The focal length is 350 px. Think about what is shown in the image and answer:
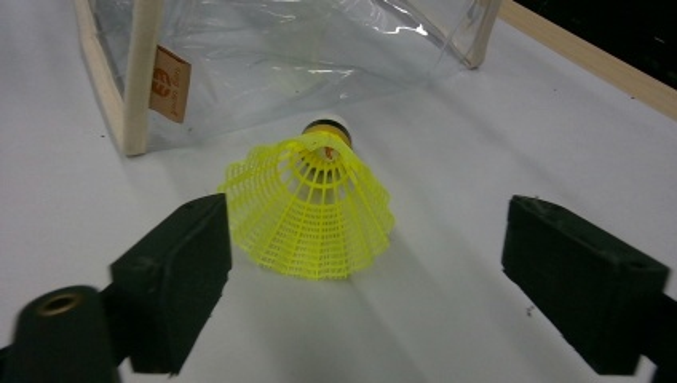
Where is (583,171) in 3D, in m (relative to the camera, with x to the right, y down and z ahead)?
(0.145, -0.011, 0.203)

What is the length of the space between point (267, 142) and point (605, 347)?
0.167 metres

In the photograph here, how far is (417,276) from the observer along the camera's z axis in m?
0.153

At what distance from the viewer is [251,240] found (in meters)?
0.154

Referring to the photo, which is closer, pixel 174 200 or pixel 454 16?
pixel 174 200

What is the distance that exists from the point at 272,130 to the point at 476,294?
0.136 meters

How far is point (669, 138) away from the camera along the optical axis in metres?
0.229

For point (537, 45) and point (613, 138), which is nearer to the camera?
point (613, 138)

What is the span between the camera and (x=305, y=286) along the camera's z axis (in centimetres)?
14.6

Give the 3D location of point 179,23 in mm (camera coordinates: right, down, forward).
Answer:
(-118, -125, 257)

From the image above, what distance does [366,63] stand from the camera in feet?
0.824

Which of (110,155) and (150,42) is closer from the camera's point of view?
(150,42)

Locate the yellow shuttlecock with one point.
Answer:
(310, 206)

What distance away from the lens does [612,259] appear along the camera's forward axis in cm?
6.3

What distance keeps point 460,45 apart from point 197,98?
19.8 centimetres

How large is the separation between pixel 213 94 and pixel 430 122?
5.36 inches

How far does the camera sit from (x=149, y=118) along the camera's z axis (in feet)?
0.571

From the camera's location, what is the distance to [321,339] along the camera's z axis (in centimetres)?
13.3
